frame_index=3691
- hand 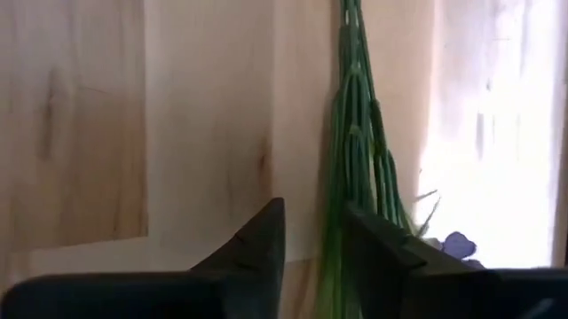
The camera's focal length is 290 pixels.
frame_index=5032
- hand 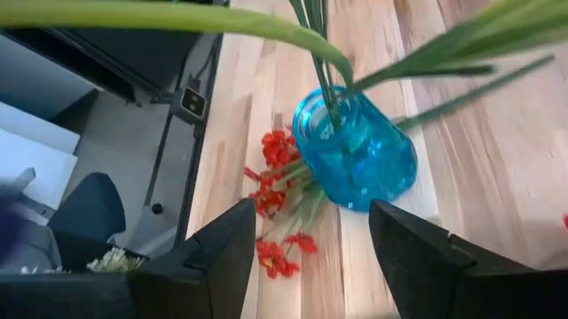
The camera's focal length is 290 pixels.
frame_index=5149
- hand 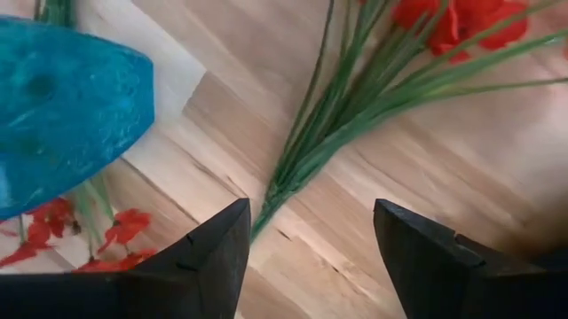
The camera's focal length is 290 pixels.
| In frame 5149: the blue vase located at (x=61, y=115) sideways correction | 96 millimetres left |
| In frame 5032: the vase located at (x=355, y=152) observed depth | 186 millimetres |
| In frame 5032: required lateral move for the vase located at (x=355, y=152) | right |
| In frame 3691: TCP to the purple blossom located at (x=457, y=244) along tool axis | 48 millimetres |
